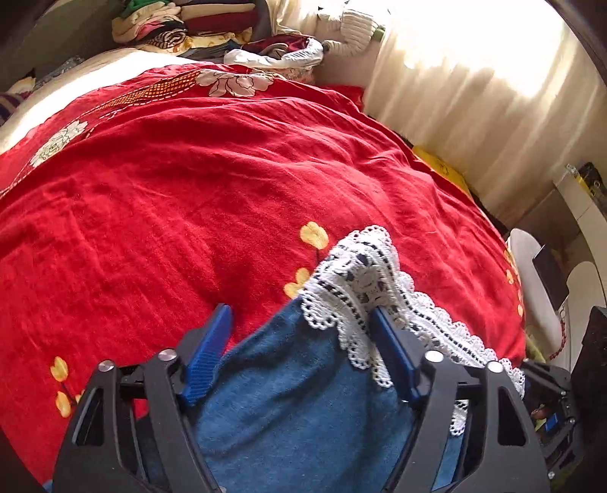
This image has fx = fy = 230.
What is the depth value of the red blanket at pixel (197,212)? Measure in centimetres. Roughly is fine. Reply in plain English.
Estimated at 14 centimeters.
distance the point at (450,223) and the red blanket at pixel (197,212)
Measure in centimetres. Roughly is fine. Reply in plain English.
Around 23 centimeters, point to point.
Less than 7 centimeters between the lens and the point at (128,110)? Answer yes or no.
no
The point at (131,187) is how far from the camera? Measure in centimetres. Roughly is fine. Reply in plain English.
14 centimeters or so.
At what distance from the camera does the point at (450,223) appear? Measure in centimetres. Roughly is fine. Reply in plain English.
That's 21 centimeters.
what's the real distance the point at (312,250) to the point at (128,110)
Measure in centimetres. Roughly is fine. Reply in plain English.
Close to 28 centimeters.
